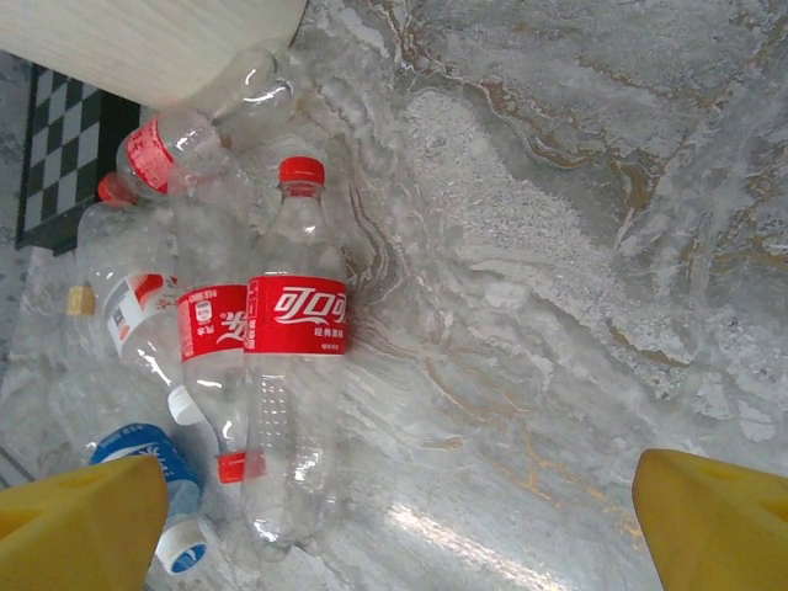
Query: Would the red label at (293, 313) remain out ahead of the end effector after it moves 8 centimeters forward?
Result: yes
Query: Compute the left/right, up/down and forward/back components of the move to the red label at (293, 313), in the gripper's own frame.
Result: left: 6 centimeters, then down: 6 centimeters, then forward: 18 centimeters
